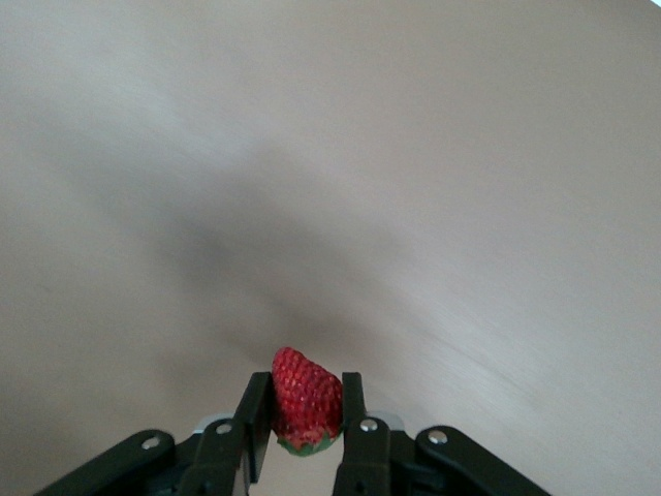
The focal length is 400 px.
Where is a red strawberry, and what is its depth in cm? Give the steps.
Pixel: (306, 426)
Endpoints: (306, 359), (306, 455)
Span in the image = 455 - 359 = 96 px
Actual span ≈ 3.3 cm
Depth = focal length * actual span / span in the image = 400 * 3.3 / 96 = 13.8 cm
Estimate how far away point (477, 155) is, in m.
0.215
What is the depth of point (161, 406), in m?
0.218
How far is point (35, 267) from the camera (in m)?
0.228
